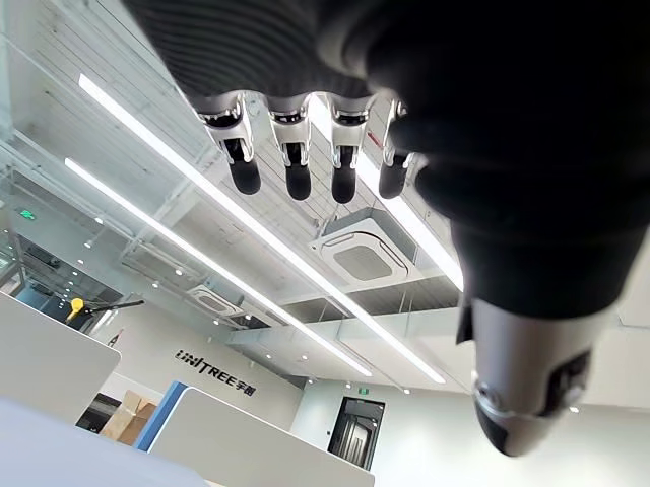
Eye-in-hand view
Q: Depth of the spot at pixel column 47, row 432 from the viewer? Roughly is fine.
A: 243 millimetres
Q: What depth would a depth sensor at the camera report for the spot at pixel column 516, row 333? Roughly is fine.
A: 60 millimetres
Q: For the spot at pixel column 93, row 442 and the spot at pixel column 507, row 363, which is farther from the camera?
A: the spot at pixel column 93, row 442
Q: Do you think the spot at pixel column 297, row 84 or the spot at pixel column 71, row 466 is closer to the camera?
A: the spot at pixel column 297, row 84
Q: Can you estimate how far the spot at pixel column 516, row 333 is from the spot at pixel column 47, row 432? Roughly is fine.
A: 350 millimetres
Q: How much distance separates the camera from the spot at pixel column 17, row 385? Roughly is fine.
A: 802 millimetres
